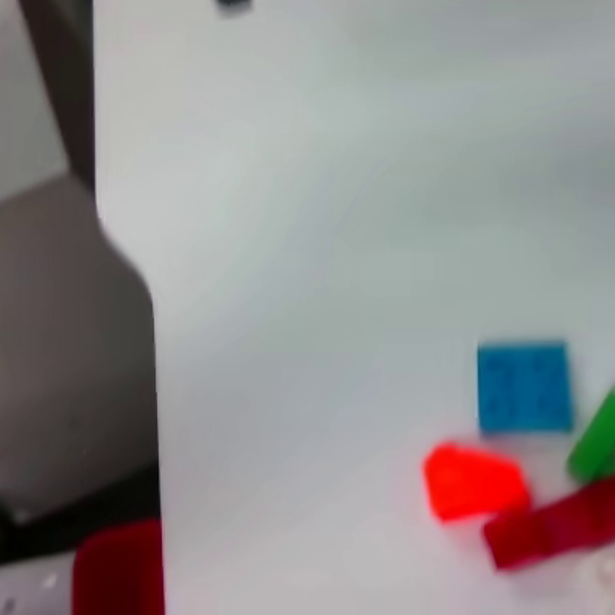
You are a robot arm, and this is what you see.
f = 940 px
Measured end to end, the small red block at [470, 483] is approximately 3 cm.
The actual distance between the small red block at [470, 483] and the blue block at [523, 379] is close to 4 cm.
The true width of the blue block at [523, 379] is 3 cm.
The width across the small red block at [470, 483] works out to 2 cm.
